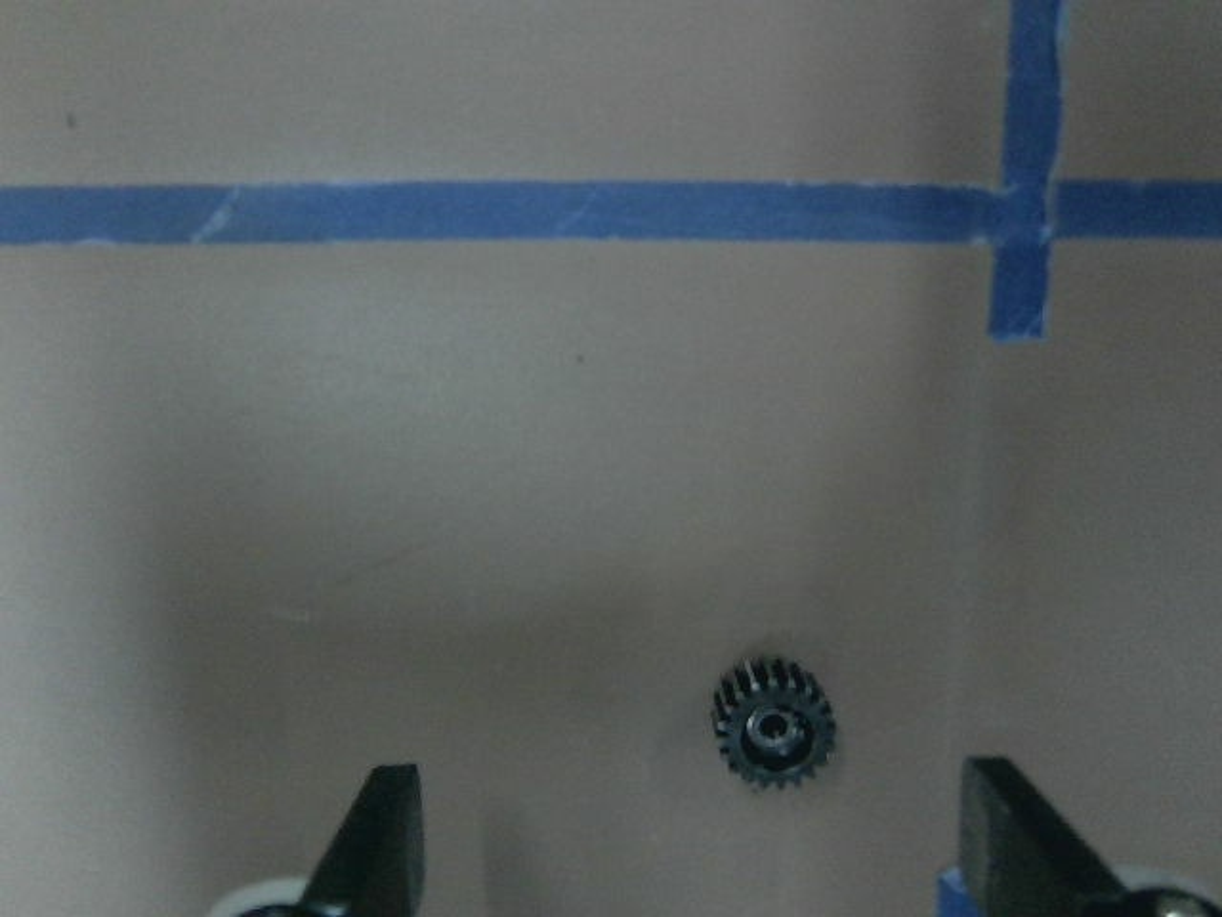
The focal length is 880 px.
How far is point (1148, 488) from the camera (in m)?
0.161
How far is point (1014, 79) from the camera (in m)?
0.149
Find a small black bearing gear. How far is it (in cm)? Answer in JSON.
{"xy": [774, 725], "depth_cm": 16.4}
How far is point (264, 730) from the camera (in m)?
0.170
